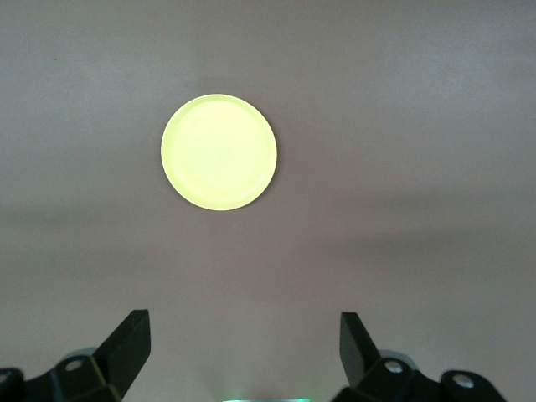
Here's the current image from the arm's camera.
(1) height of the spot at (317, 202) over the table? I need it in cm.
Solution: 0 centimetres.
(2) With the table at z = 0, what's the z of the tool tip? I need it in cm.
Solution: 39 centimetres.
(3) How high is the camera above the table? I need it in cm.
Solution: 54 centimetres.
